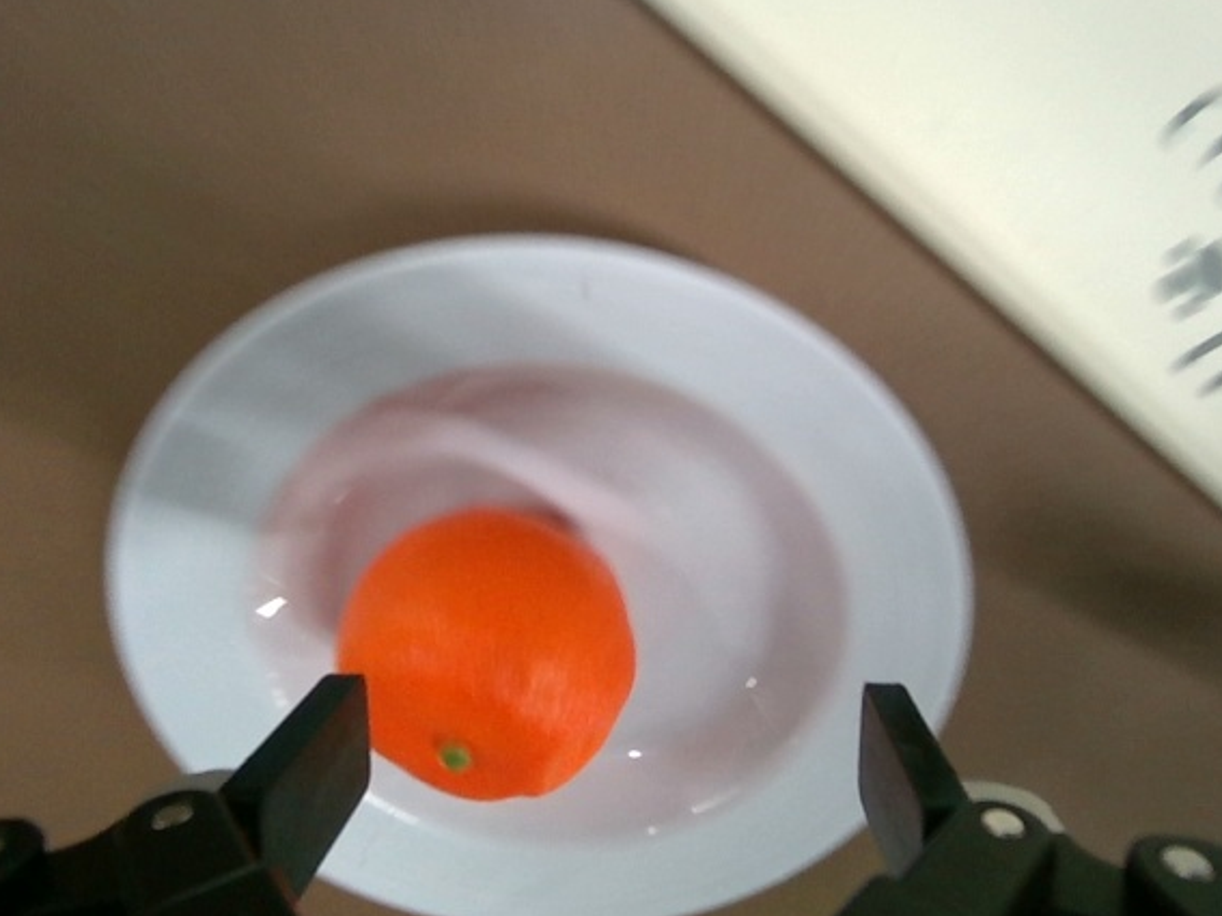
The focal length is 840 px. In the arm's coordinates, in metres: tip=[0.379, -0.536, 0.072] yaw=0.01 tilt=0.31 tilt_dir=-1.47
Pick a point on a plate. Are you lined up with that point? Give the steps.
Plate: pixel (878, 511)
Spot straight below the gripper: (621, 540)
Gap right in the image ≈ 0.065 m
Gap up in the image ≈ 0.015 m
Image right, in the arm's axes = (cos(yaw), sin(yaw)) = (cos(0.01), sin(0.01)) = (1.000, 0.010)
Image up, in the arm's axes = (-sin(yaw), cos(yaw)) = (-0.010, 1.000)
Move = gap right · image right + gap up · image up = 0.065 · (1.000, 0.010) + 0.015 · (-0.010, 1.000) = (0.065, 0.016) m
Goal = tip + move = (0.379, -0.536) + (0.065, 0.016) = (0.444, -0.520) m
Distance to move = √(0.065² + 0.016²) = 0.067 m
Lined up (within 0.02 m)? 0.067 ≥ 0.02, so no
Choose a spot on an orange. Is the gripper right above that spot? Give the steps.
Orange: pixel (485, 649)
Spot straight below the gripper: (621, 540)
Gap right in the image ≈ -0.029 m
Gap up in the image ≈ 0.002 m
Image right, in the arm's axes = (cos(yaw), sin(yaw)) = (cos(0.01), sin(0.01)) = (1.000, 0.010)
Image up, in the arm's axes = (-sin(yaw), cos(yaw)) = (-0.010, 1.000)
Move = gap right · image right + gap up · image up = -0.029 · (1.000, 0.010) + 0.002 · (-0.010, 1.000) = (-0.029, 0.002) m
Goal = tip + move = (0.379, -0.536) + (-0.029, 0.002) = (0.350, -0.534) m
Distance to move = √((-0.029)² + 0.002²) = 0.029 m
Lined up (within 0.02 m)? 0.029 ≥ 0.02, so no
